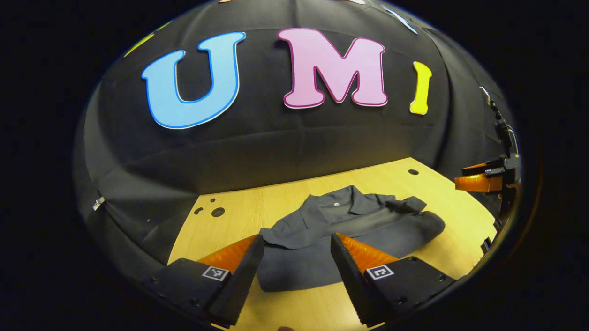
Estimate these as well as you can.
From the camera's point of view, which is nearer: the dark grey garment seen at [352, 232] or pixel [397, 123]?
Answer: In the depth comparison of the dark grey garment seen at [352, 232] and pixel [397, 123], the closer one is the dark grey garment seen at [352, 232].
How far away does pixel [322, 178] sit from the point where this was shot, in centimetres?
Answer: Pixel [322, 178] is at a depth of 58.8 centimetres.
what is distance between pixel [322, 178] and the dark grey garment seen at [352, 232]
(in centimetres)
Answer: The dark grey garment seen at [352, 232] lies at a distance from pixel [322, 178] of about 30.0 centimetres.
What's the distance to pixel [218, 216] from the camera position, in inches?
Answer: The z-distance from the camera to pixel [218, 216] is 17.4 inches.
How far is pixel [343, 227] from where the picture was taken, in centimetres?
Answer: Measured from the camera, pixel [343, 227] is 34.0 centimetres away.
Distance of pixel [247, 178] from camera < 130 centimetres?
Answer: yes
